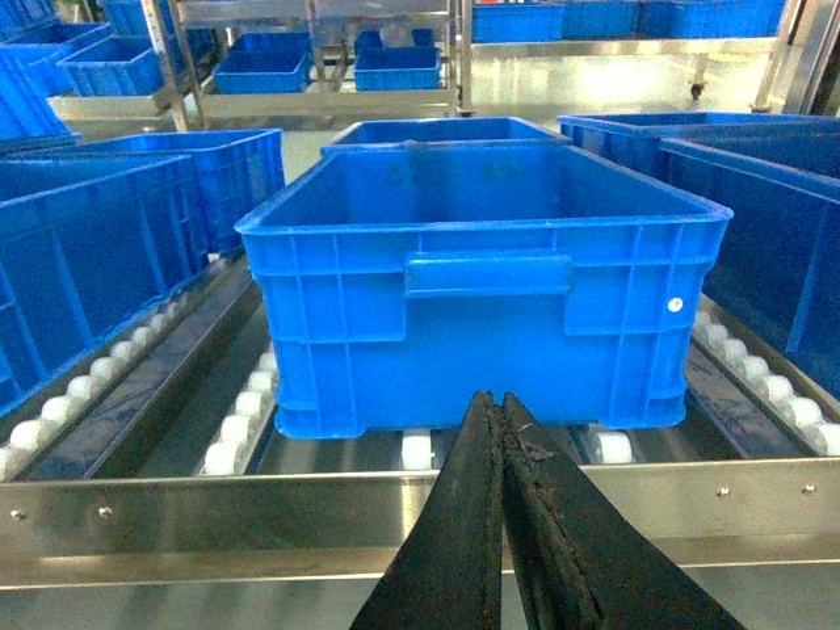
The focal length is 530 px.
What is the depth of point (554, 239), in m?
0.323
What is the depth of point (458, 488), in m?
0.073
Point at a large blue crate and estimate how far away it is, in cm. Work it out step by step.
Position in the image: (486, 281)
Edges: (264, 294), (700, 280)
Size in pixels = √((700 − 264)² + (294 − 280)²) = 436 px
Physical size ≈ 28.7 cm
Depth = focal length × physical size / size in pixels = 530 × 28.7 / 436 = 34.9 cm
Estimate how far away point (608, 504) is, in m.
0.070
